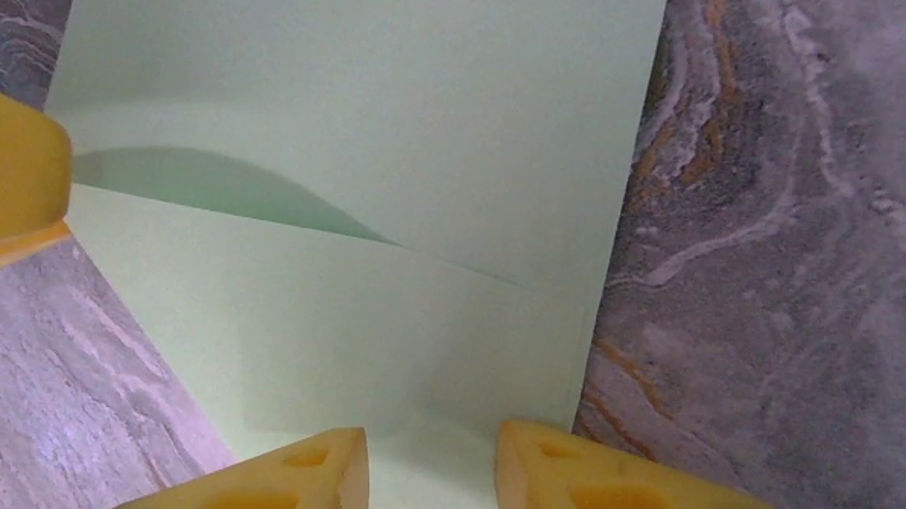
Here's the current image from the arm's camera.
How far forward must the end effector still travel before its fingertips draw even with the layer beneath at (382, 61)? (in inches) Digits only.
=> 1.0
